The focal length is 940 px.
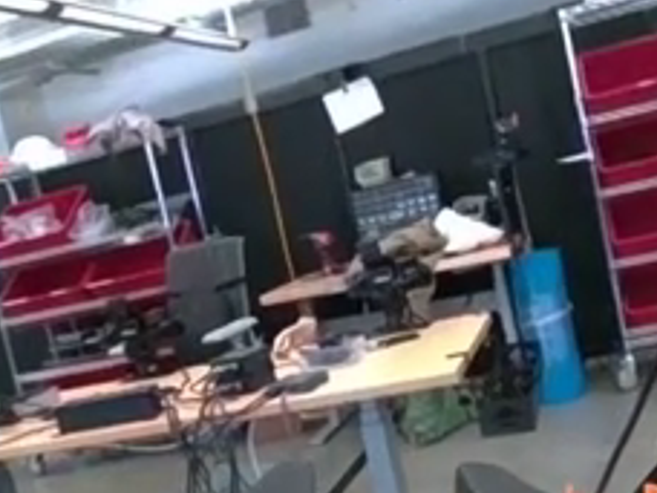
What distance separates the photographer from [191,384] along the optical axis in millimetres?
2303

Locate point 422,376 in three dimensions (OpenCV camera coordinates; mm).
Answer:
(198, 278, 1972)

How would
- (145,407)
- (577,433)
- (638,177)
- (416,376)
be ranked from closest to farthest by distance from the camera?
(416,376) < (145,407) < (577,433) < (638,177)

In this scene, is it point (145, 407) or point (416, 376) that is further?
point (145, 407)

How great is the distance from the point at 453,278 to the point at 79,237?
2192 mm

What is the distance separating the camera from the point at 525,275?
3.991 meters

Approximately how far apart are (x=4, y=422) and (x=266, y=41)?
3140 mm

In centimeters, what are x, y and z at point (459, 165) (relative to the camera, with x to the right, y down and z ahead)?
(64.4, -38.6, 470.5)

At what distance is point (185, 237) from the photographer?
5.025 meters

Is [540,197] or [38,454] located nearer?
[38,454]

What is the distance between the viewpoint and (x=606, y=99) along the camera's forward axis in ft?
14.114

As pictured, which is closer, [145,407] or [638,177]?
[145,407]

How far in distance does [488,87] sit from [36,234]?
2.520 metres

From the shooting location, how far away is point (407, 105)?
478.9cm

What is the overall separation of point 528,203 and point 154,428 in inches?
108.21

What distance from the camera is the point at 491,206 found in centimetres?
440.9

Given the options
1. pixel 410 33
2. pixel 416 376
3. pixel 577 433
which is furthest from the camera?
pixel 410 33

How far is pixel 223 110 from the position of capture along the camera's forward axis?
505.8cm

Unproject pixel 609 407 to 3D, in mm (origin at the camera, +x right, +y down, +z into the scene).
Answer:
(1208, 700, 3996)

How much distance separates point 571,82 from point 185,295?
198.3cm

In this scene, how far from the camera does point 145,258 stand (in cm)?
497.6

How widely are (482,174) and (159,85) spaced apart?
184.7 centimetres

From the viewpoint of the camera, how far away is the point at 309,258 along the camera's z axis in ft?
16.125
